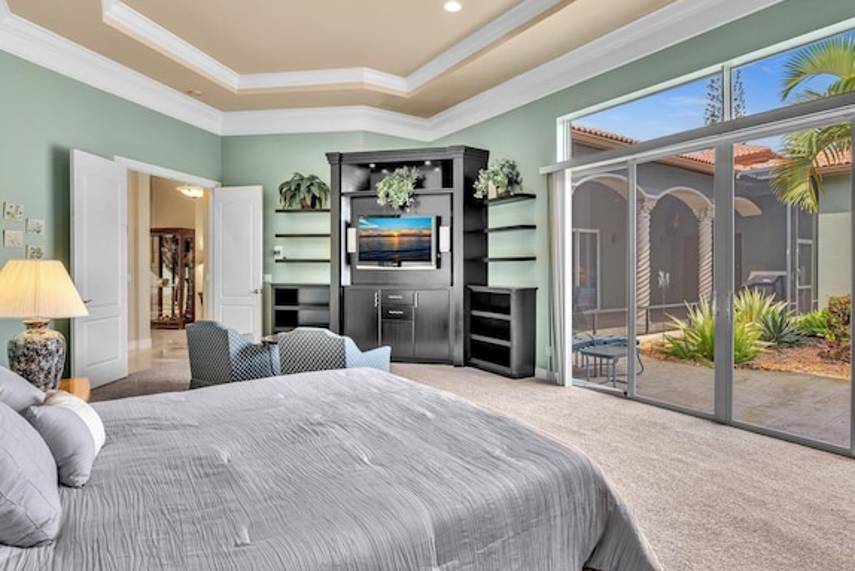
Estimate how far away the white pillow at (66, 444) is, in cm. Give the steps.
Endpoints: (45, 395), (89, 479)
Physical span ~ 26.3 cm
Span in pixels = sqrt((89 - 45)**2 + (479 - 395)**2) = 95 px
Focal length ~ 540 px
Distance = focal length * physical span / span in pixels = 540 * 26.3 / 95 = 149.5 cm
